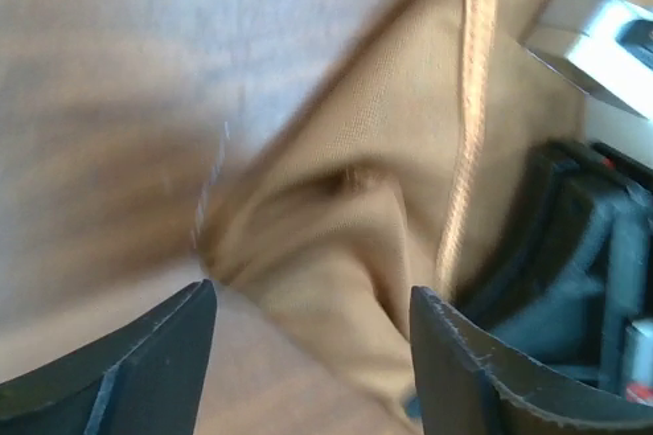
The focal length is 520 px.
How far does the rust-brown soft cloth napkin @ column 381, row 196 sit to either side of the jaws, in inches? 0.9 inches to the right to line up with the rust-brown soft cloth napkin @ column 381, row 196.
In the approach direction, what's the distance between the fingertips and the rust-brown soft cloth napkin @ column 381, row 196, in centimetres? Looks like 3.9 centimetres.
